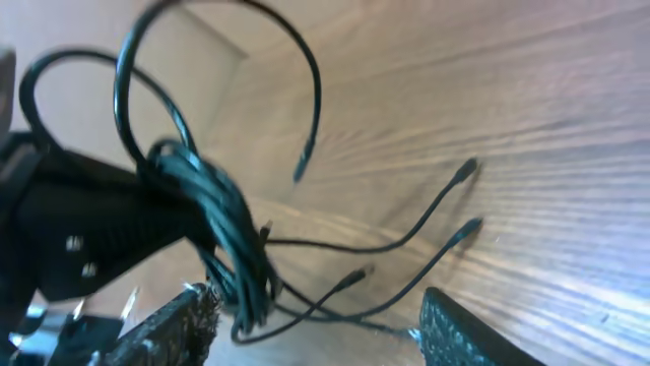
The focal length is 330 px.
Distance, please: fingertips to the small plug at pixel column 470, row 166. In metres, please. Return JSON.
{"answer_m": 0.252}

